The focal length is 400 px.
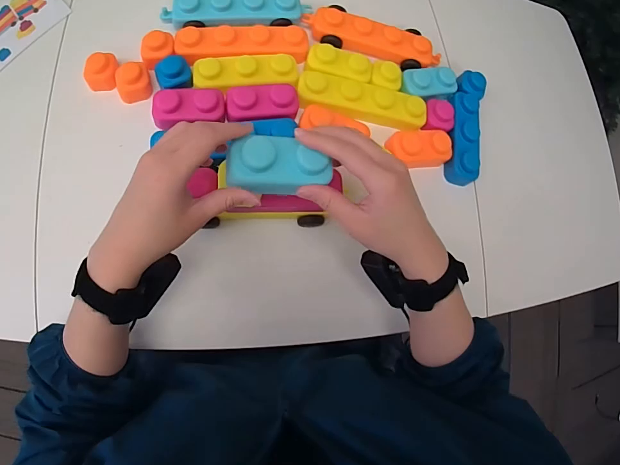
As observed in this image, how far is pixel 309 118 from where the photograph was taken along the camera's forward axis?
1.518 ft

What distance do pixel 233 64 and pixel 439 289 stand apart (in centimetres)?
34.5

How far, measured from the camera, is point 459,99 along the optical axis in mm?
513

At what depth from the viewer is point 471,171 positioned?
0.503 meters

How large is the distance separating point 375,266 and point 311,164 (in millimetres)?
130

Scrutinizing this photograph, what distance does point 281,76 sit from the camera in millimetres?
462

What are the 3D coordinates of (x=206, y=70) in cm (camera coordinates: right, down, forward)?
(-12.4, -19.6, 43.8)

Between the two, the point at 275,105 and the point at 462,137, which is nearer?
the point at 275,105

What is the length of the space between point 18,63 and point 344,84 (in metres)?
0.470

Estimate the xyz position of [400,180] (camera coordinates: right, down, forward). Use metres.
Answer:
(0.074, -0.041, 0.312)

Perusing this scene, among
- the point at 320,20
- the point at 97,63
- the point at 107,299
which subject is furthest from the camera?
the point at 320,20

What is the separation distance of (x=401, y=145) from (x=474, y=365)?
27.7 cm

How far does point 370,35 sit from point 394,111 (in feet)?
0.397

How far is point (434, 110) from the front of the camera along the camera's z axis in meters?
0.503

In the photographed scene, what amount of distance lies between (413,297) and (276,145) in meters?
0.189

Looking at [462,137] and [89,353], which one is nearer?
[89,353]

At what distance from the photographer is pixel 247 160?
306 millimetres

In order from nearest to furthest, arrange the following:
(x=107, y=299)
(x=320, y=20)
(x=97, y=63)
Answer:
(x=107, y=299), (x=97, y=63), (x=320, y=20)

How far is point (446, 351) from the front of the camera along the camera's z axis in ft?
1.205

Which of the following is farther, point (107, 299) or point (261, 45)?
point (261, 45)

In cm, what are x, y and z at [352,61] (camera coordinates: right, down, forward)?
(6.0, -22.2, 48.3)

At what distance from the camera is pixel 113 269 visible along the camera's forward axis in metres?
0.279

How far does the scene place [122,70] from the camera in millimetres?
415
